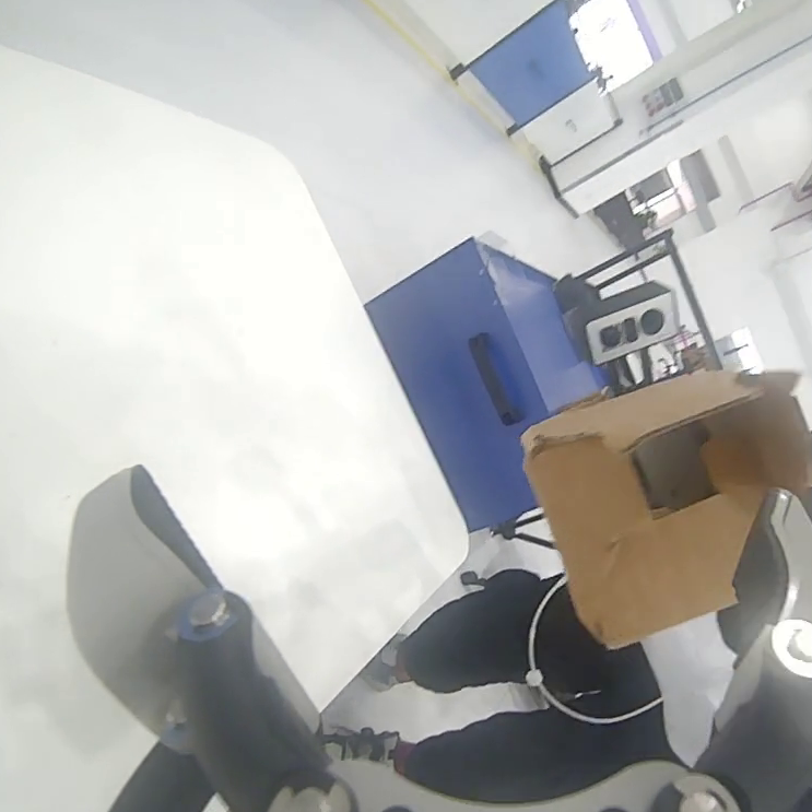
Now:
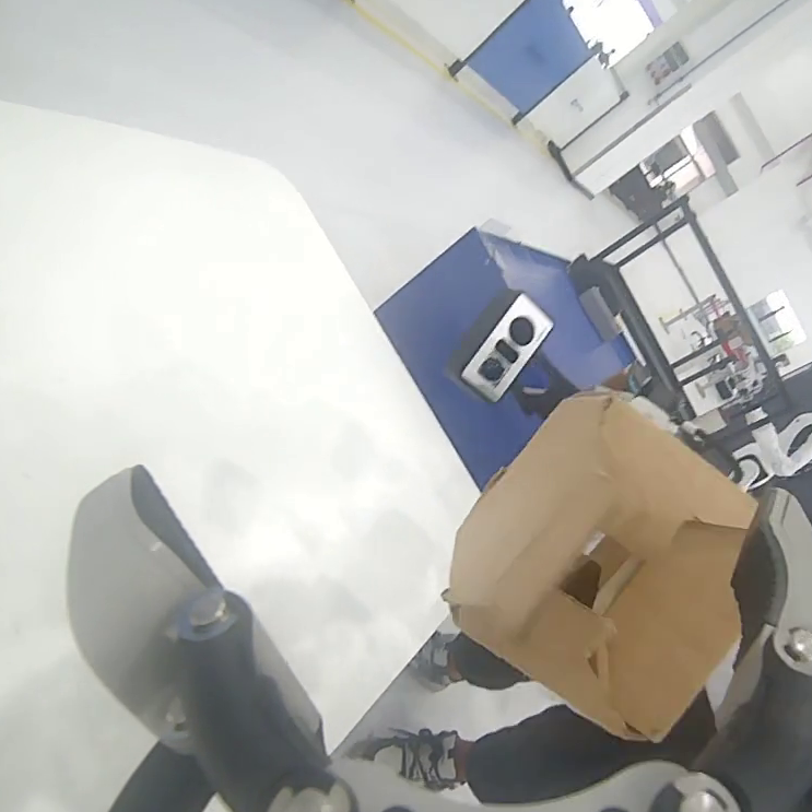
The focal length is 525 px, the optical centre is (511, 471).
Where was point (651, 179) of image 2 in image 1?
[635, 206]
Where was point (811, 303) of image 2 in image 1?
[773, 344]
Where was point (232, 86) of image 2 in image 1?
[232, 59]
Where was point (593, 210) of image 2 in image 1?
[577, 229]
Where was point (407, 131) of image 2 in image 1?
[403, 128]
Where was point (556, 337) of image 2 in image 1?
[538, 352]
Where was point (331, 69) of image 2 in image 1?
[334, 55]
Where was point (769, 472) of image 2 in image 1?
hidden
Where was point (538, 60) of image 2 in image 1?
[538, 76]
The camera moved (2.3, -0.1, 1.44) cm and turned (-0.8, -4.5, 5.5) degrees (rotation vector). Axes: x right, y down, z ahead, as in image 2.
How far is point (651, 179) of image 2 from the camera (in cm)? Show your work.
Same point in image 1: (635, 206)
Lens distortion: small
Without the rotation = (635, 206) rotated by (0.8, 4.5, -5.5) degrees = (653, 178)
Disparity in x = 653 - 651 = 2 px, too small to triangulate
Depth: about 676.5 cm
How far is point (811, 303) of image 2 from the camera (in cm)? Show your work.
Same point in image 1: (773, 344)
Lens distortion: small
Without the rotation = (773, 344) rotated by (0.8, 4.5, -5.5) degrees = (813, 303)
Disparity in x = 813 - 811 = 2 px, too small to triangulate
Depth: about 653.2 cm
